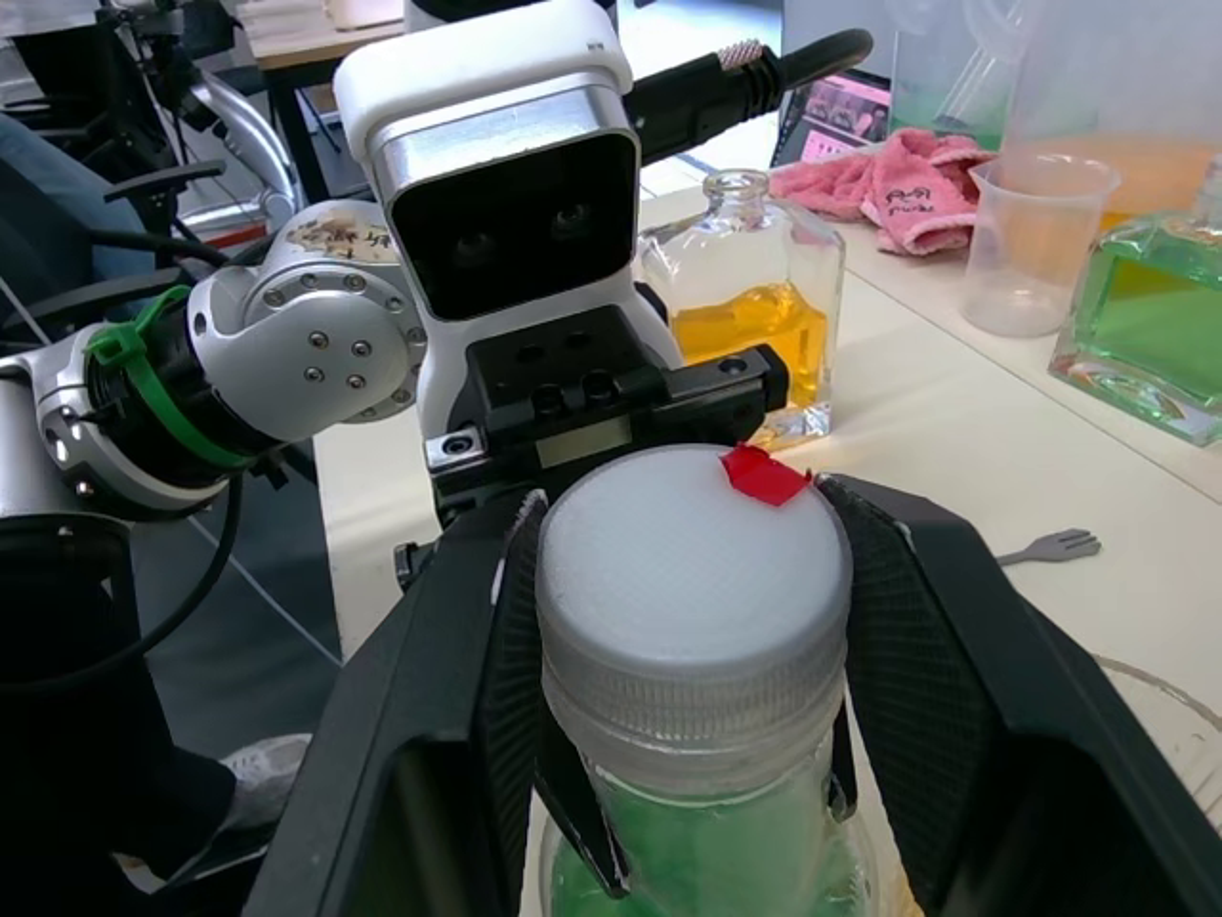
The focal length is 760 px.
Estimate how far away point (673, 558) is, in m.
0.085
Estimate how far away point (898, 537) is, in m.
0.076
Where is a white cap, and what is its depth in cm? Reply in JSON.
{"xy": [694, 600], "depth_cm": 8.0}
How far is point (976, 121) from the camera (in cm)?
59.6
